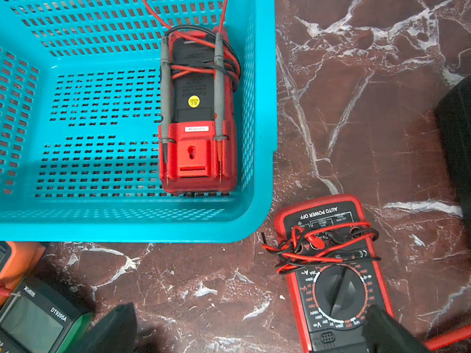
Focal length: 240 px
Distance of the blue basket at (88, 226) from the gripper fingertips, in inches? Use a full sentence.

The distance from the fingertips to the blue basket at (88, 226) is 6 in.

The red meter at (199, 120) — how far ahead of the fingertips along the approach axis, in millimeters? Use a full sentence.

Moving straight along its axis, the tool tip reaches the level of the red meter at (199, 120) after 187 mm.

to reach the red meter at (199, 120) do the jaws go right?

nope

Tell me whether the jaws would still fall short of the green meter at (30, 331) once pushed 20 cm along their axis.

nope

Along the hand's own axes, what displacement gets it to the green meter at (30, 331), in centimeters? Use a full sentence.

The fingertips will meet the green meter at (30, 331) after a gripper-frame move of 22 cm left, 15 cm down and 9 cm forward.

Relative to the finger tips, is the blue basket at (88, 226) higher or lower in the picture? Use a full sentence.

In the picture, the blue basket at (88, 226) appears higher than the finger tips.

